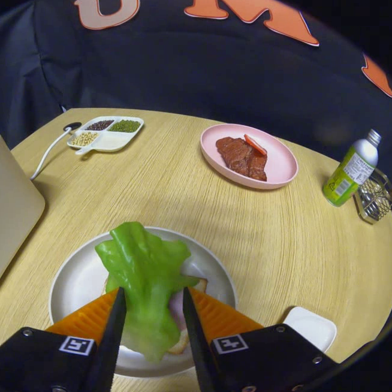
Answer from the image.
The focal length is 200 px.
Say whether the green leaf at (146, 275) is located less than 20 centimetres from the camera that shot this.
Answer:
Yes.
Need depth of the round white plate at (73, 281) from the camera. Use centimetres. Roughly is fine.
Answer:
The camera is 18 centimetres from the round white plate at (73, 281).
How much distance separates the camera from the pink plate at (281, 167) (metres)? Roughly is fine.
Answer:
Roughly 0.39 metres from the viewpoint.
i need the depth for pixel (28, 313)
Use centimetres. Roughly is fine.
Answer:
Depth: 14 centimetres.
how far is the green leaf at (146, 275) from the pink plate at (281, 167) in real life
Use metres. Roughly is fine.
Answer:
0.36 metres
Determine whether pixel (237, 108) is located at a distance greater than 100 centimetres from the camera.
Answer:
No.
